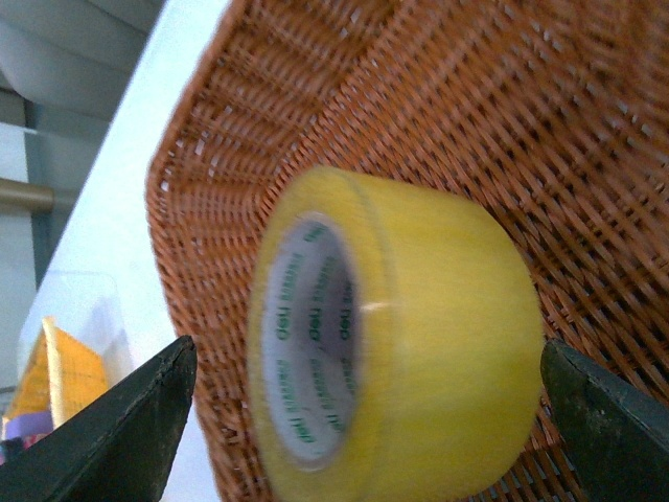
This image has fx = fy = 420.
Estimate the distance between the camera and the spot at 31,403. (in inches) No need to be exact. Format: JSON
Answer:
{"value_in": 21}
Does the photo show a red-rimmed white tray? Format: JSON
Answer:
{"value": false}
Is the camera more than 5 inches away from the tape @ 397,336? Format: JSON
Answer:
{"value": false}
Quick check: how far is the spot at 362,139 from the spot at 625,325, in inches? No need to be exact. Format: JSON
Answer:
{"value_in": 5}
